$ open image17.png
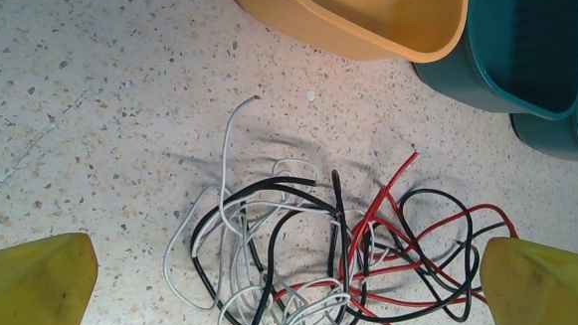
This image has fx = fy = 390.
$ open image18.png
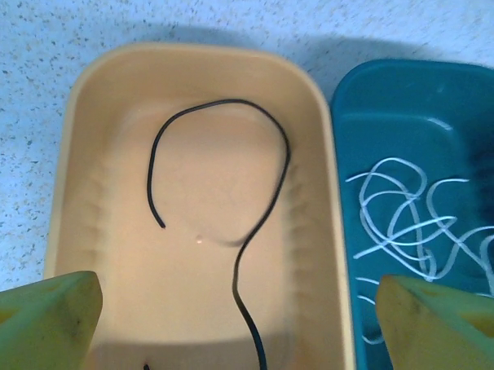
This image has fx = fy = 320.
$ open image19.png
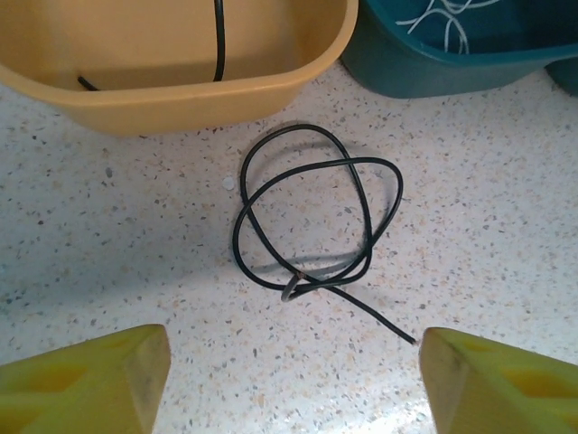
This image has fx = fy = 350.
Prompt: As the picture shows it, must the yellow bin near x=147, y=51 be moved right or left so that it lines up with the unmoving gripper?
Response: Right

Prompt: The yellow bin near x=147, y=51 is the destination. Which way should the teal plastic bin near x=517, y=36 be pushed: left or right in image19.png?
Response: Left

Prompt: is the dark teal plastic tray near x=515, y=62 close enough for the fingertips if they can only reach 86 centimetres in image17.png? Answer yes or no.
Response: Yes

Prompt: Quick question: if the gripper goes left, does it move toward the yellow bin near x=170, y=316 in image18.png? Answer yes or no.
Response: Yes

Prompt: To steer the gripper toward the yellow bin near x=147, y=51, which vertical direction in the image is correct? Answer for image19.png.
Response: Up

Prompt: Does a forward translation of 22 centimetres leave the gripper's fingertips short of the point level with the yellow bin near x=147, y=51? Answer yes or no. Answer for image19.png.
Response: No

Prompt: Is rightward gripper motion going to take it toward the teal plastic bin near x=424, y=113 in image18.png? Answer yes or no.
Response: Yes

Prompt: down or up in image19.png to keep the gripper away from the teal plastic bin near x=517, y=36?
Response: Down

